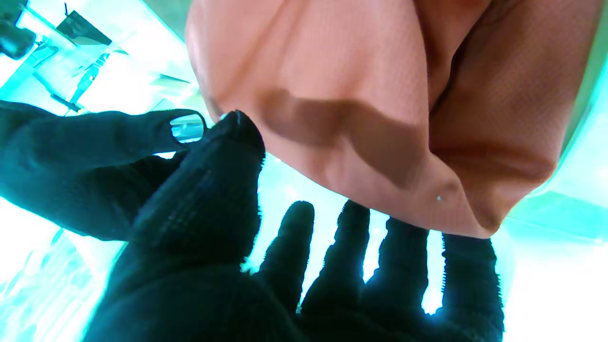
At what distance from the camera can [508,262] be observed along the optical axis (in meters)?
0.26

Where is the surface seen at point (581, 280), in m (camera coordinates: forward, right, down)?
(0.237, 0.257, 0.099)

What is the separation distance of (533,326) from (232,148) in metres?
0.31

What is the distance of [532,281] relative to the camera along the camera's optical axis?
0.24 m

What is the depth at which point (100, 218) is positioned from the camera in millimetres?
153

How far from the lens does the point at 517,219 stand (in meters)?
0.27

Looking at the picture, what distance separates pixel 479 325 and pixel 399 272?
3.0cm

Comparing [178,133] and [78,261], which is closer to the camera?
[178,133]

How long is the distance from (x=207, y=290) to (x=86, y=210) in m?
0.14

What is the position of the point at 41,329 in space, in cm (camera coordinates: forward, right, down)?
(41.3, -43.3, 25.1)

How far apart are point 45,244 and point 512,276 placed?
775 mm

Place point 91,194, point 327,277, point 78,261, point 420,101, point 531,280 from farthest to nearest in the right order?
point 78,261
point 531,280
point 91,194
point 327,277
point 420,101

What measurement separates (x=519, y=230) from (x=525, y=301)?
0.229 feet

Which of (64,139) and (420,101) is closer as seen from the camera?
(420,101)

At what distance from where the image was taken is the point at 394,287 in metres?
0.10

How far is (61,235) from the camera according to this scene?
1.671 feet

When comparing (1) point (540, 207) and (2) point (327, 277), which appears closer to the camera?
(2) point (327, 277)

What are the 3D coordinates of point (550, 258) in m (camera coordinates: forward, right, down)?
(0.249, 0.237, 0.081)

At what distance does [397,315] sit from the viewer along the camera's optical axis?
9.1 cm

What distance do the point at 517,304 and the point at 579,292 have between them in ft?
0.18

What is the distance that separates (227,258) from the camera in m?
0.06

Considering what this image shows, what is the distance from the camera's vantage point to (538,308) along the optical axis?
235 millimetres

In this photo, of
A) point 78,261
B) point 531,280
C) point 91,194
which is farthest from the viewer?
point 78,261
